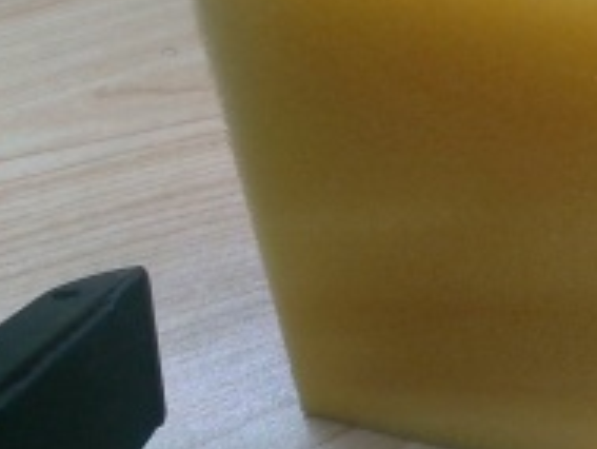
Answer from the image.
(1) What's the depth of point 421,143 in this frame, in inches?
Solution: 2.4 in
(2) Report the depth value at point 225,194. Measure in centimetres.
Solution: 17.0 cm
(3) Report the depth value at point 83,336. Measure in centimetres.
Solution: 7.9 cm
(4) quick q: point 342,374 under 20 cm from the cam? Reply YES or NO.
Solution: YES
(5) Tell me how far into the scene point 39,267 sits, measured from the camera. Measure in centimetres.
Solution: 16.4 cm
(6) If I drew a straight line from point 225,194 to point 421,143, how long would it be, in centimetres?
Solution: 11.3 cm
